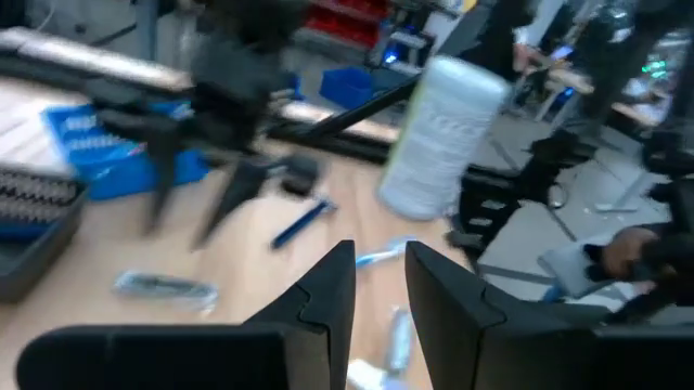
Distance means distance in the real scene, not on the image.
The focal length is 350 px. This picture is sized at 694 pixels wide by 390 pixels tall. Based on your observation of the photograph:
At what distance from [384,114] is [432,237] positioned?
0.215 metres

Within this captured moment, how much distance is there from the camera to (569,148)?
0.596 metres

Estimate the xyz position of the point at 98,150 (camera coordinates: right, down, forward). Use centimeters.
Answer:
(-29.6, -5.7, 40.9)

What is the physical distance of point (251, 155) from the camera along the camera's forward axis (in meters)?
0.282

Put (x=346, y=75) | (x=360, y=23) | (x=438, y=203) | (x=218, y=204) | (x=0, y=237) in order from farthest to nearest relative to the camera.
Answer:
(x=360, y=23)
(x=346, y=75)
(x=438, y=203)
(x=0, y=237)
(x=218, y=204)

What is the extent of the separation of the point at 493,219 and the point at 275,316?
2.361 ft

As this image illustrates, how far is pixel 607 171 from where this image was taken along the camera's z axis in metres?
3.728

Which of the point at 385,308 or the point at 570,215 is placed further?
the point at 570,215

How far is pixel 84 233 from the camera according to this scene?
33.2cm

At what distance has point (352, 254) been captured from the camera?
97 mm

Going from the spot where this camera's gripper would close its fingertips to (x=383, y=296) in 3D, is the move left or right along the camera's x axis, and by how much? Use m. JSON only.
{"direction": "right", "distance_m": 0.027}

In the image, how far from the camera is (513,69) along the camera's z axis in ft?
1.733

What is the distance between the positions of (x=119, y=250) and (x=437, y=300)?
0.347 m

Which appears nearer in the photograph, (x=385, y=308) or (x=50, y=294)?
(x=50, y=294)

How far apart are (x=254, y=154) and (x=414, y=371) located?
0.243 meters

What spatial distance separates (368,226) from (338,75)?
285.8 centimetres

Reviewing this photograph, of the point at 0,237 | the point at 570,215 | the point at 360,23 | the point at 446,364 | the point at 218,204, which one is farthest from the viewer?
the point at 360,23

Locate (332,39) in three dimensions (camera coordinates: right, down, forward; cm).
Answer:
(-21.2, -192.2, 423.7)

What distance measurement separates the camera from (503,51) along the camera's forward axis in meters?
0.514

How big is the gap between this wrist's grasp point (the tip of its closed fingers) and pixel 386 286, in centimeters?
30.3

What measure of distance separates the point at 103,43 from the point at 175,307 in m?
3.258

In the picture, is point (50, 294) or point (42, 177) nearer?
point (50, 294)

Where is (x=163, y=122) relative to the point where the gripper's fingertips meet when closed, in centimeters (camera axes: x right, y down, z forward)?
(-14.8, -7.4, 14.7)

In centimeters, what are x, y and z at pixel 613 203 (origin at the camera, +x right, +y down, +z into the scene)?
(232.4, 4.4, 306.7)

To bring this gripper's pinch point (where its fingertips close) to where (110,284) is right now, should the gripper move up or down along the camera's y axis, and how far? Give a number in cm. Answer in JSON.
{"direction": "down", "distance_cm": 5.5}

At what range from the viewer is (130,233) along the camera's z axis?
0.348 meters

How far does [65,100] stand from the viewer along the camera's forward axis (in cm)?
49.3
